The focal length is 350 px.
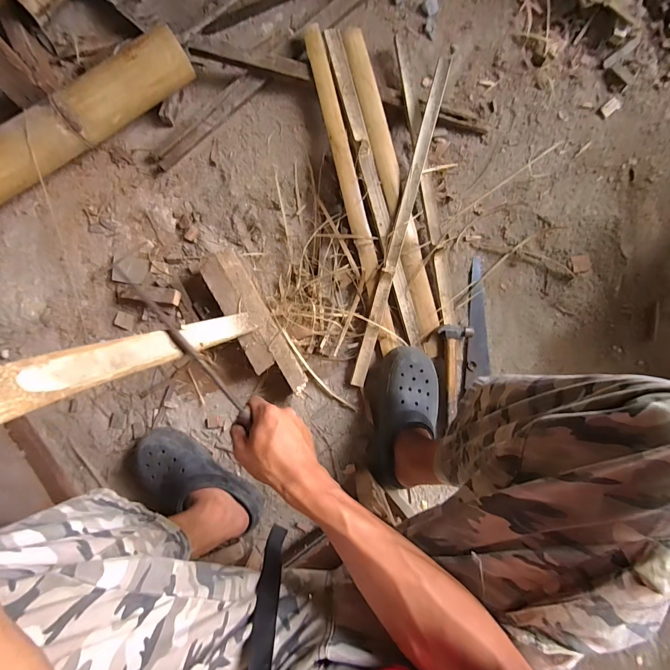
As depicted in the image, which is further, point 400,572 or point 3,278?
point 3,278

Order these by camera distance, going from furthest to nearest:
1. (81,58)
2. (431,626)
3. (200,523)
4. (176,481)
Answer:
1. (81,58)
2. (176,481)
3. (200,523)
4. (431,626)

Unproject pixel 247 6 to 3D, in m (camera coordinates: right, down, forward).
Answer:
(-0.184, -0.691, 0.728)

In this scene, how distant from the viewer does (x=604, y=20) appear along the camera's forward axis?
0.741 m

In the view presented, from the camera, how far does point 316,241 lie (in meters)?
0.736

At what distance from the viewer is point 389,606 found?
12.50 inches

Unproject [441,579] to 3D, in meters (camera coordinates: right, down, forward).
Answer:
(0.099, 0.229, 0.324)

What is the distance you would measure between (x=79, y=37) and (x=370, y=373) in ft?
3.069

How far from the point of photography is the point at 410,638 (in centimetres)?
30.6

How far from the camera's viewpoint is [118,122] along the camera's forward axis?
66.0 centimetres

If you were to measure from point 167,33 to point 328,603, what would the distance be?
3.032 feet

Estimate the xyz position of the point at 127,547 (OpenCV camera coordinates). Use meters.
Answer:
(-0.260, 0.266, 0.434)

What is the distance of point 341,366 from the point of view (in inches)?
28.72

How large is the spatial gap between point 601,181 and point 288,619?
0.993m

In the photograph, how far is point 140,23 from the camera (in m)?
0.698

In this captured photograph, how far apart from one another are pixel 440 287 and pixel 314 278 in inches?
10.38

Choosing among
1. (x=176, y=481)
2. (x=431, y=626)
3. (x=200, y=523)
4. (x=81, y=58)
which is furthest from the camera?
(x=81, y=58)

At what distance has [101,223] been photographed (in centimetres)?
70.8

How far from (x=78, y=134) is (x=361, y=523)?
804mm

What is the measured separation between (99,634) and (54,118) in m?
0.775

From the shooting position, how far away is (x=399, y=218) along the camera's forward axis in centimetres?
70.3

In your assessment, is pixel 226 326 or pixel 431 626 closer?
pixel 431 626

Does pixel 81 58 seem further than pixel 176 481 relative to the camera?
Yes
